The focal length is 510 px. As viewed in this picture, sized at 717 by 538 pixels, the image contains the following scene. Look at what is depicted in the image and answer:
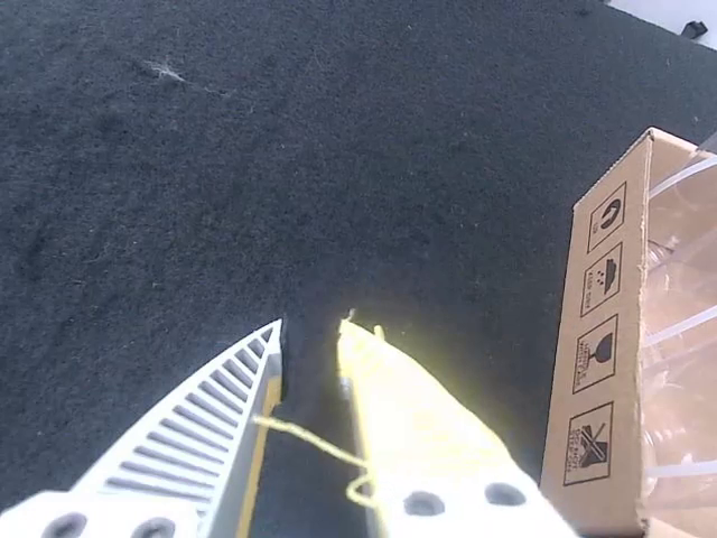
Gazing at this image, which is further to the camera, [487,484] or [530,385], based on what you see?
[530,385]

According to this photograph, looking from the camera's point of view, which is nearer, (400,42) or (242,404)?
(242,404)

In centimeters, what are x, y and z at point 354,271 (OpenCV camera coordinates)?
(0.4, 0.4, 21.1)

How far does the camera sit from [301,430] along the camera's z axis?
17.2cm

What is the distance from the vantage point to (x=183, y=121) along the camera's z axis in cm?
24.0

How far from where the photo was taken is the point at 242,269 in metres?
0.202

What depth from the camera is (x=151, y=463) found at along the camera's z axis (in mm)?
86

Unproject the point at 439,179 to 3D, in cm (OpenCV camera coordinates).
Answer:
(4.6, -4.1, 24.9)

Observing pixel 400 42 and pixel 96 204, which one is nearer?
pixel 96 204

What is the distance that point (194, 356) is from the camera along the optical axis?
179 mm

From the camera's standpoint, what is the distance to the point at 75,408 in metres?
0.164

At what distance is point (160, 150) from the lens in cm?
22.8

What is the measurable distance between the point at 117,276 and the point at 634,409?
0.176m

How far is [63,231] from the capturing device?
198 mm

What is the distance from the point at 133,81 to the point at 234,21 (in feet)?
0.240

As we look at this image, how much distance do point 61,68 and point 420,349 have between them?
8.35 inches

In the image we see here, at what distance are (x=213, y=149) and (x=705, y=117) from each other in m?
0.301

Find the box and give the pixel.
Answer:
(599, 370)
